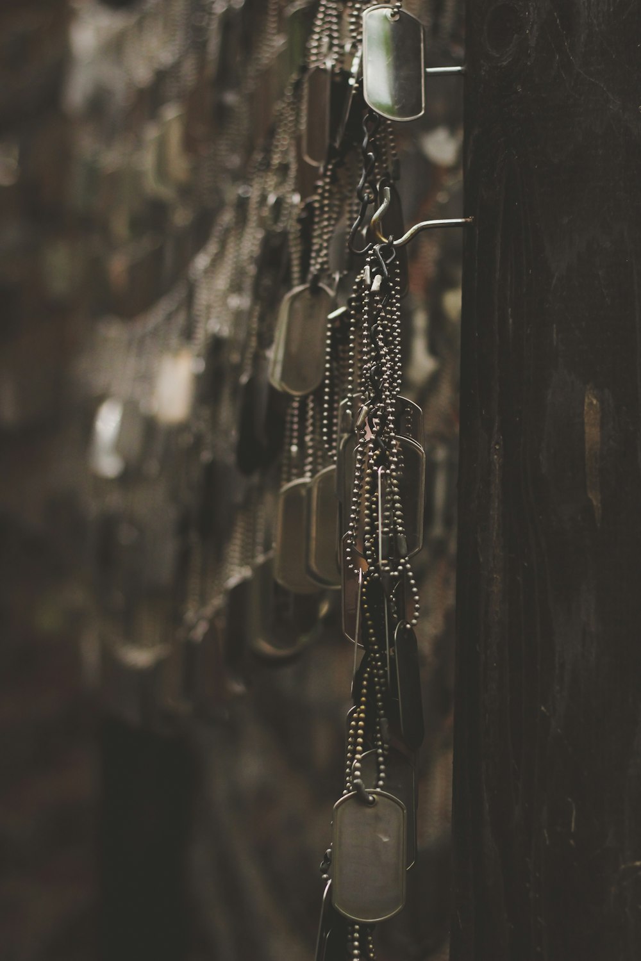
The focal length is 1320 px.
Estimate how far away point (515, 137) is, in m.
0.508
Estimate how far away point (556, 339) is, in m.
0.498
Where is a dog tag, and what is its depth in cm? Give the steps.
Position in the image: (368, 857)
Edges: (367, 924), (371, 791)
Span in pixels = √((371 − 367)² + (924 − 791)²) = 133 px
Physical span ≈ 5.0 cm
Distance = focal length × physical span ÷ span in pixels = 1320 × 5.0 ÷ 133 = 49.6 cm
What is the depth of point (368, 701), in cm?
51.6
